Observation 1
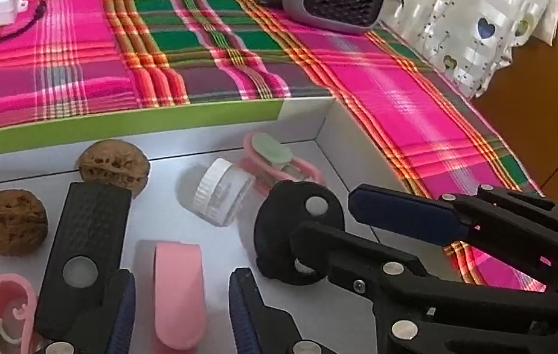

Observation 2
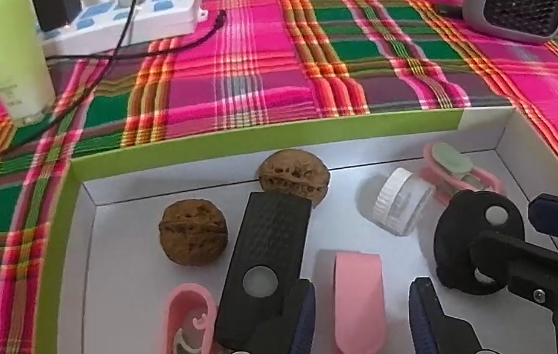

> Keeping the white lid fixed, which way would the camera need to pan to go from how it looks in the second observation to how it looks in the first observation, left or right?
right
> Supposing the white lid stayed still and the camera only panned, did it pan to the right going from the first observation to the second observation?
no
